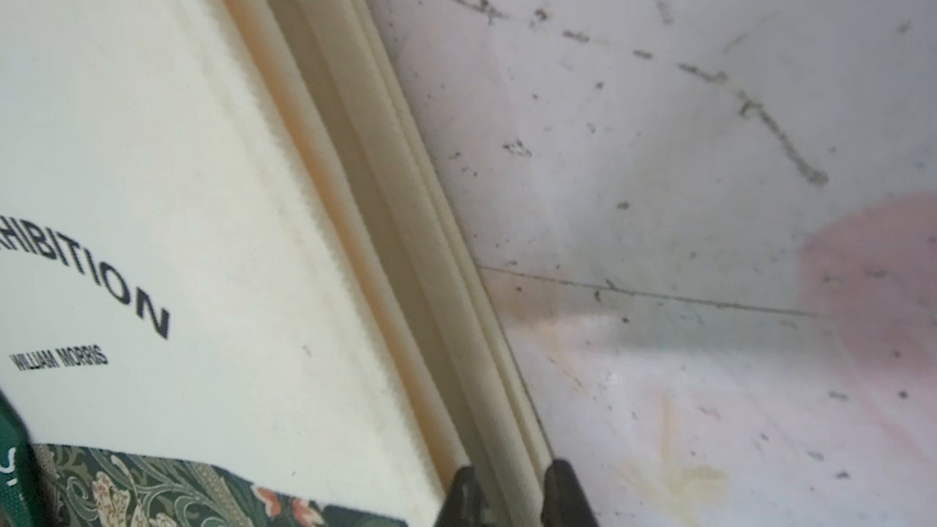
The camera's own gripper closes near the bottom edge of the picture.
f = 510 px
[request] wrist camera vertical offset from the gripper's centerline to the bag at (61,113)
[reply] Up by 56 millimetres.
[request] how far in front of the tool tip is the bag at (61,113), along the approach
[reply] Roughly 40 millimetres.
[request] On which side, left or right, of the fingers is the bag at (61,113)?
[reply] Left.
